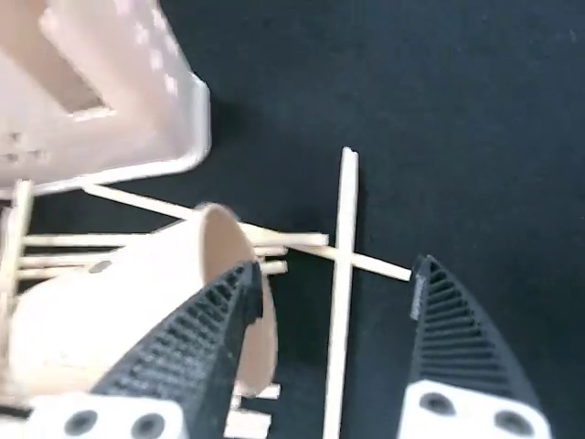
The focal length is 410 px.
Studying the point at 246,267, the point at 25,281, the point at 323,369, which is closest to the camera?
the point at 246,267

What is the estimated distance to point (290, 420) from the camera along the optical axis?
181 millimetres

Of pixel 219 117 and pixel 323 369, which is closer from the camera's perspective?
pixel 323 369

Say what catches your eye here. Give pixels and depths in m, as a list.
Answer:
- single chopstick (345, 230): 0.207 m

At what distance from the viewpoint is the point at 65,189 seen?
0.820ft

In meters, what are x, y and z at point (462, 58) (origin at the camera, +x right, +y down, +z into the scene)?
(0.101, -0.090, 0.241)

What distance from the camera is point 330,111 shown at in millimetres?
242

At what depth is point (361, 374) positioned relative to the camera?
185 mm

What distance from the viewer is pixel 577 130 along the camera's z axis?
213 millimetres

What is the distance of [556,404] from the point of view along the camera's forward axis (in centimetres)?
17.0

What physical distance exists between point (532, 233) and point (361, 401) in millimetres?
112

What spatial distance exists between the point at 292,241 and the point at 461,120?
0.114m

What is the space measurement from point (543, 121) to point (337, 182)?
0.112 m

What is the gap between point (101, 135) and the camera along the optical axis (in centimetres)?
21.0

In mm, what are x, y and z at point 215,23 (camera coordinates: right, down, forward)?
(-50, -131, 286)

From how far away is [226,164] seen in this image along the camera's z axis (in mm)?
238

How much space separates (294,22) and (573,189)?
19.0 centimetres
